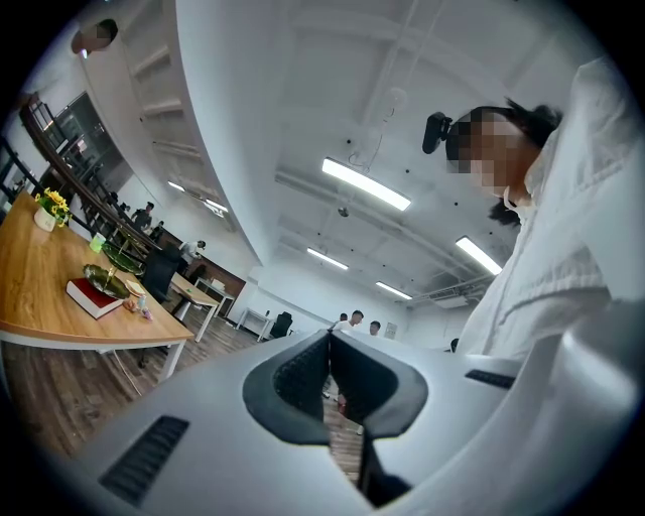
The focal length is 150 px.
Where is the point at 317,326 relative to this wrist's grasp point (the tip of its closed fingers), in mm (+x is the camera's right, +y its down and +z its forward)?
(-226, 2235, 4639)

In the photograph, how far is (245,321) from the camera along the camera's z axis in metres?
4.397

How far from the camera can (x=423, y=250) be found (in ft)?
10.092

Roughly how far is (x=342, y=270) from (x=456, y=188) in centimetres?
405.2

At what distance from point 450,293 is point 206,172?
7.924m

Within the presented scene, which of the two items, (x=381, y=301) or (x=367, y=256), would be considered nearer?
(x=367, y=256)

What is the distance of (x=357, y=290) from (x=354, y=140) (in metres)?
4.533

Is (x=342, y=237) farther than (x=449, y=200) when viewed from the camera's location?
Yes

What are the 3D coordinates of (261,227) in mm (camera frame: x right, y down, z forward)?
(-1575, -739, 3603)

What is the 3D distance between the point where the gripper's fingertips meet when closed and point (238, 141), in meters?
2.520

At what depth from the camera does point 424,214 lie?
2588 mm

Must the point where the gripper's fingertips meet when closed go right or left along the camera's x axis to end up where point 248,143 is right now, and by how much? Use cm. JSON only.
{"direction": "left", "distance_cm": 114.0}

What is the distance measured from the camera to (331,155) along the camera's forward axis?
2.406 meters

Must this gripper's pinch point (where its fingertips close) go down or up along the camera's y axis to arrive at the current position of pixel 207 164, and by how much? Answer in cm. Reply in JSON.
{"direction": "up", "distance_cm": 122.4}

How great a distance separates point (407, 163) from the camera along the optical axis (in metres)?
2.006

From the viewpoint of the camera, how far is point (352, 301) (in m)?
5.142

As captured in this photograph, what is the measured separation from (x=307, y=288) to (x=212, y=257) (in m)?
3.629

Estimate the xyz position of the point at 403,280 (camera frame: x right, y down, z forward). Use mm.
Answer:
(2499, 759, 4466)

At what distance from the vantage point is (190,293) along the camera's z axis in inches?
61.44

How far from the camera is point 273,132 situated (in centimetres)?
213.6

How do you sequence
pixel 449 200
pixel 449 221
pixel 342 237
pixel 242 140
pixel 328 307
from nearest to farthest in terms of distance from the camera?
1. pixel 242 140
2. pixel 449 200
3. pixel 449 221
4. pixel 342 237
5. pixel 328 307

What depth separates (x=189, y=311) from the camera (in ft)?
9.808

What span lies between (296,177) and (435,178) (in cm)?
260.4

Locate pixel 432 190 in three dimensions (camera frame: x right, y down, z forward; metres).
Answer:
(1.853, -1.129, 2.164)

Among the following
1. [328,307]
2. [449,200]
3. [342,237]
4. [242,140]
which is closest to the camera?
[242,140]

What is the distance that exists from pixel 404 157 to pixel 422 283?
151.02 inches
